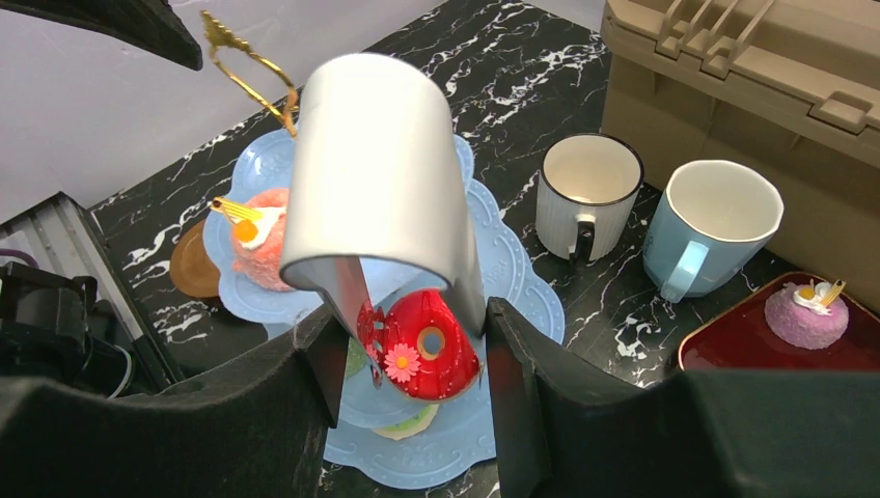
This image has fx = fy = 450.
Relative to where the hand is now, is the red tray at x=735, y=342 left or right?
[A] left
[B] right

[B]

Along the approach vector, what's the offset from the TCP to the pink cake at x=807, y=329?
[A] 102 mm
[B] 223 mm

[A]

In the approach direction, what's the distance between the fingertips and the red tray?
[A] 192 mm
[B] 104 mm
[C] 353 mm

[B]

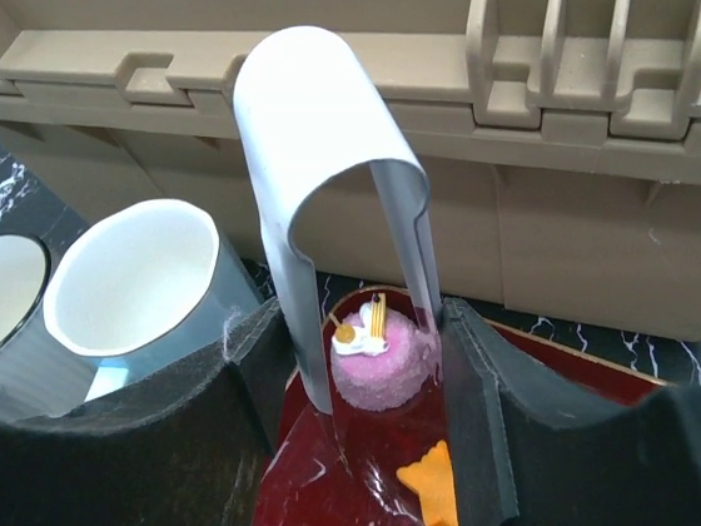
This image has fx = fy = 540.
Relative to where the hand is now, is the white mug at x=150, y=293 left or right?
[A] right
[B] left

[B]

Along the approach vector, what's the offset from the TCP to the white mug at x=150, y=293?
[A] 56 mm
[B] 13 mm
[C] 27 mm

[A]

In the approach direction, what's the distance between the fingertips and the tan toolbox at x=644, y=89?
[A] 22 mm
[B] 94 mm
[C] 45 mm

[C]

